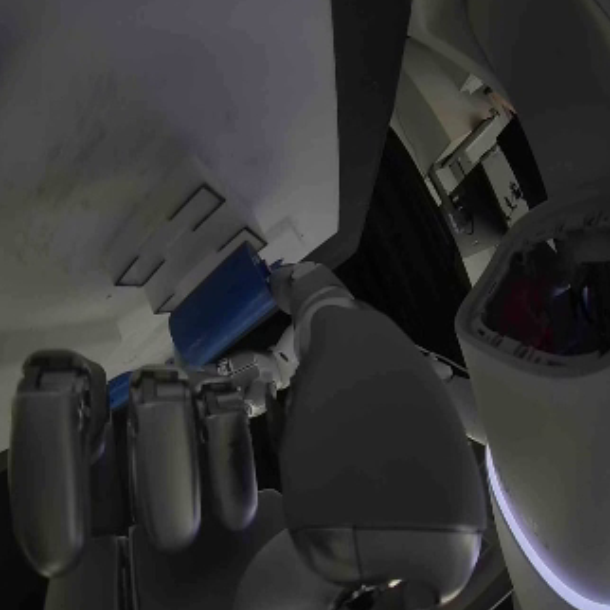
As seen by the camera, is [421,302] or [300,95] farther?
[421,302]

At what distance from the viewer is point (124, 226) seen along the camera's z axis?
0.09m

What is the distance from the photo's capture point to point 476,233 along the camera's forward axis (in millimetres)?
1285

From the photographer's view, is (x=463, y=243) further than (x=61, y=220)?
Yes

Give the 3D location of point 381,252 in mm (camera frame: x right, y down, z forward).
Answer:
(396, -217, 1301)

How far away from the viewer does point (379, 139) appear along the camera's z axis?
190mm

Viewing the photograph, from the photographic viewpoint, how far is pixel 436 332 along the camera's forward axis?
4.183 feet

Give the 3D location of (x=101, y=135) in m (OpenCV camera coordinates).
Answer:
(-0.055, -0.042, 0.053)

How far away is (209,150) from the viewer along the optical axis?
0.09m

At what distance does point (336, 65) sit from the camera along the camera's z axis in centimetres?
9.6

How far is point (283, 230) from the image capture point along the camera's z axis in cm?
19.9

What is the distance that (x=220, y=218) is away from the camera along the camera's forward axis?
0.360 feet

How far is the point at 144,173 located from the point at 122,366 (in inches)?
7.95

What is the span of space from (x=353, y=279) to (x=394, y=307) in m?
0.25

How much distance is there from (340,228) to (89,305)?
30.9 cm

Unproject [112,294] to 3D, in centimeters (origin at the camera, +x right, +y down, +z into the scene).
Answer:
(-10.5, -0.8, 11.6)

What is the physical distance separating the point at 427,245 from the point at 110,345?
4.539 feet

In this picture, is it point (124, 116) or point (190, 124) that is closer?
point (124, 116)

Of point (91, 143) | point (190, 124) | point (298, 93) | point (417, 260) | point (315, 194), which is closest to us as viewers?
point (91, 143)

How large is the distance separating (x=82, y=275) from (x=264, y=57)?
10.3 centimetres

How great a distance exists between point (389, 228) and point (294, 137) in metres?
1.27

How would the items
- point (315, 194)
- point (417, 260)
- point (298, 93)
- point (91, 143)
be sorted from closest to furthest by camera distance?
point (91, 143)
point (298, 93)
point (315, 194)
point (417, 260)

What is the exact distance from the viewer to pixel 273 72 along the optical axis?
0.08m
